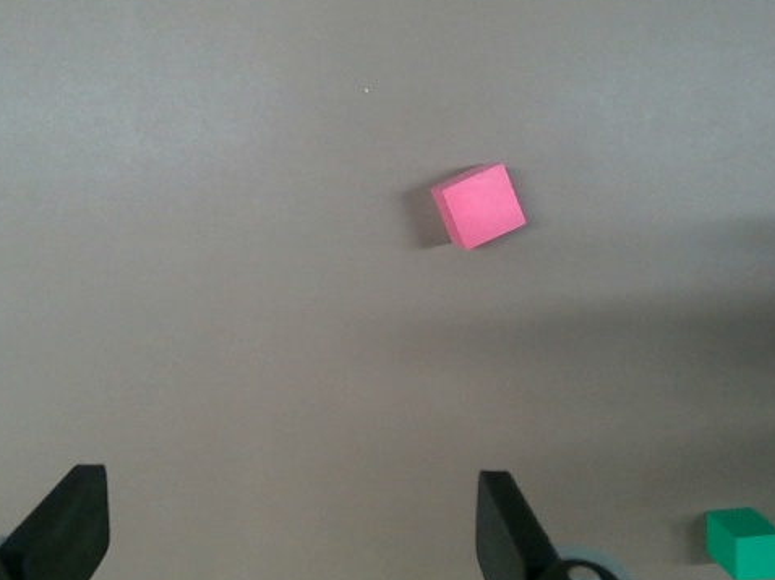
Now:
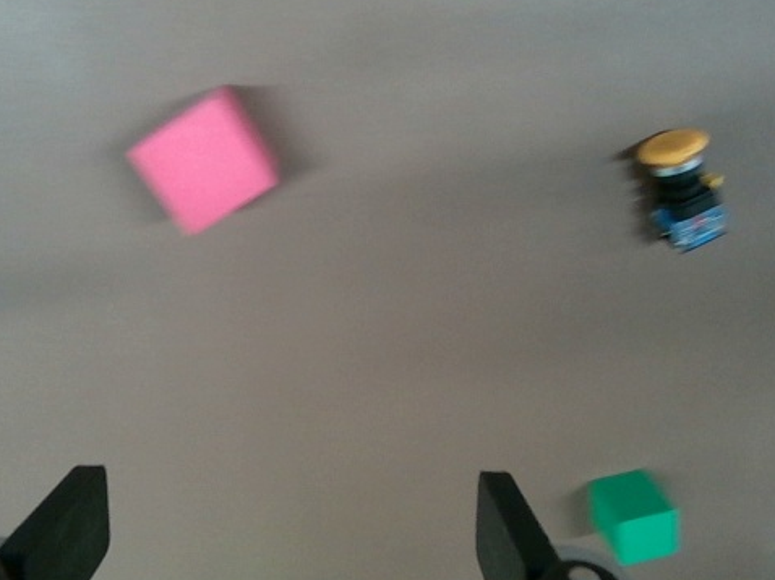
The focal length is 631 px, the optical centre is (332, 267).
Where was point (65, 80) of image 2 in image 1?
[384, 148]
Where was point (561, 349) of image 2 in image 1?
[690, 388]
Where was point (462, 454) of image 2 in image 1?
[606, 468]
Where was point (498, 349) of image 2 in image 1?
[642, 381]
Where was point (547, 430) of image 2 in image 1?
[674, 457]
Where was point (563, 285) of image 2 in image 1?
[694, 337]
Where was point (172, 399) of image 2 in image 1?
[397, 386]
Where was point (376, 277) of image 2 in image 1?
[561, 311]
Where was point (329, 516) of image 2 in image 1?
hidden
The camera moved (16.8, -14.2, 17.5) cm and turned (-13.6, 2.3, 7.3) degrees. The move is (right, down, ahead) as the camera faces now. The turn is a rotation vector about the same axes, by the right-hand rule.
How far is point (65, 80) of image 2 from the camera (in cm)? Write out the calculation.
In image 1: (384, 148)
Lens distortion: small
With the camera's turn undone = (384, 148) rotated by (13.6, -2.3, -7.3) degrees = (335, -21)
Disparity in x = 335 - 65 = 270 px
Pixels from centre = 335 - 332 = 3 px
Depth = (focal length * move right - pixels from centre * move ahead) / disparity = (631 * 16.8 - 3 * 17.5) / 270 = (10600.8 - 52.5) / 270 = 10548.3 / 270 = 39.1 cm
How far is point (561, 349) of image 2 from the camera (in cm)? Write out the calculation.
In image 1: (690, 388)
Lens distortion: small
With the camera's turn undone = (690, 388) rotated by (13.6, -2.3, -7.3) degrees = (657, 193)
Disparity in y = 193 - 349 = -156 px
Pixels from centre = 193 - 267 = -74 px
Depth = (focal length * move down - pixels from centre * move ahead) / disparity = (631 * (-14.2) - (-74) * 17.5) / (-156) = (-8960.2 - (-1295)) / (-156) = -7665.2 / (-156) = 49.1 cm
